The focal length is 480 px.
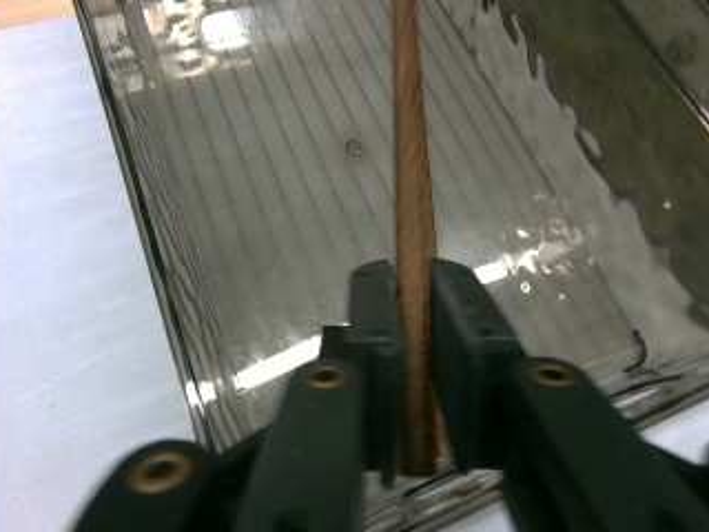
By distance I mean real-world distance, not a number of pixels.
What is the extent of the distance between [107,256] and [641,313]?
0.691ft

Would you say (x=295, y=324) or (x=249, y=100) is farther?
(x=249, y=100)

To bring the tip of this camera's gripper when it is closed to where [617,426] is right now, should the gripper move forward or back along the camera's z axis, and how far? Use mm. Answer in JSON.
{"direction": "back", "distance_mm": 55}

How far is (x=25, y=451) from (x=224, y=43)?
0.18 metres

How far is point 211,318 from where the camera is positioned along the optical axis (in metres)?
0.18

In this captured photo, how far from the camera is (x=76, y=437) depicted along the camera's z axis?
0.16 metres

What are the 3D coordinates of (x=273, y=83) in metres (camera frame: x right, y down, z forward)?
(-0.036, -0.083, 0.219)

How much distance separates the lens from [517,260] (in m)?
0.19

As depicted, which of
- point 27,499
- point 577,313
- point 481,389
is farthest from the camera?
point 577,313

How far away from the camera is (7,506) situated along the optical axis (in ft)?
0.51

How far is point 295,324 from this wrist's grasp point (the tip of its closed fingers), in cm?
7.6

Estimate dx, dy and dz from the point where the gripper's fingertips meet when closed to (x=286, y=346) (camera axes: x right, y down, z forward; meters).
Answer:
(-0.038, 0.022, 0.063)

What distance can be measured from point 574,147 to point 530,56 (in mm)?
42

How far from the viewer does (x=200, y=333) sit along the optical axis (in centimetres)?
17.6

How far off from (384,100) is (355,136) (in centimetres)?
2.4

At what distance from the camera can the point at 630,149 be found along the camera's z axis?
16.0 cm

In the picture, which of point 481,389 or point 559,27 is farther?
point 559,27

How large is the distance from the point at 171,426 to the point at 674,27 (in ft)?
0.72

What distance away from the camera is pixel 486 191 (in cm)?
20.4

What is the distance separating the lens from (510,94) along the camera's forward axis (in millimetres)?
211

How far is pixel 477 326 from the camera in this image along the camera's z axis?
0.08 metres

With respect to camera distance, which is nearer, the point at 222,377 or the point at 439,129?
the point at 222,377

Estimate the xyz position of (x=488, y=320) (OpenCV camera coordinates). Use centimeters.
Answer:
(2.3, 0.9, 8.1)

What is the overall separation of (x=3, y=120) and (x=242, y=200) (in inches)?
4.22

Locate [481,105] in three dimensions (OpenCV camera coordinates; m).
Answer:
(0.059, -0.074, 0.219)

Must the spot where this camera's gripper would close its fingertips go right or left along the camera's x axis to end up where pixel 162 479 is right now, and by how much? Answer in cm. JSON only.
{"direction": "left", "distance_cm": 3.5}

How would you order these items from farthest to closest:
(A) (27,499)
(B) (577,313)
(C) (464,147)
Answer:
(C) (464,147)
(B) (577,313)
(A) (27,499)
